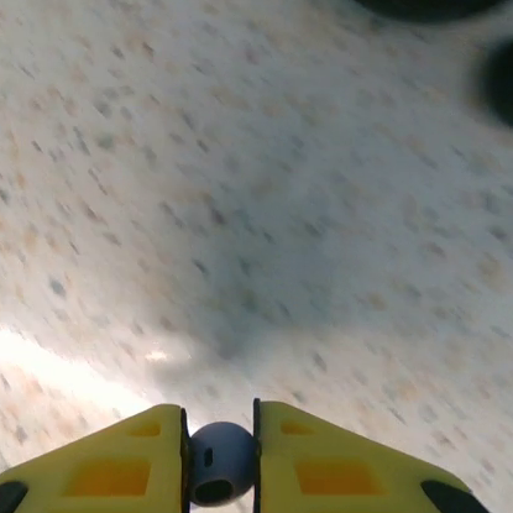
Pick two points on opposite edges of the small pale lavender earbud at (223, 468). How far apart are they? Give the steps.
Physical size ≈ 1.5 cm
Endpoints: (223, 422), (223, 504)
Size in pixels = 504 − 422 = 82 px
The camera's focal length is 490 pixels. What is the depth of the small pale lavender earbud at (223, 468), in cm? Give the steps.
Depth = focal length × physical size / size in pixels = 490 × 1.5 / 82 = 9.0 cm
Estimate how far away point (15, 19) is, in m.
0.10
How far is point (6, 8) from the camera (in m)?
0.10
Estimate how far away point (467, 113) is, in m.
0.10
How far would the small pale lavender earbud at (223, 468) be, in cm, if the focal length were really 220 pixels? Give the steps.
Depth = focal length × physical size / size in pixels = 220 × 1.5 / 82 = 4.0 cm
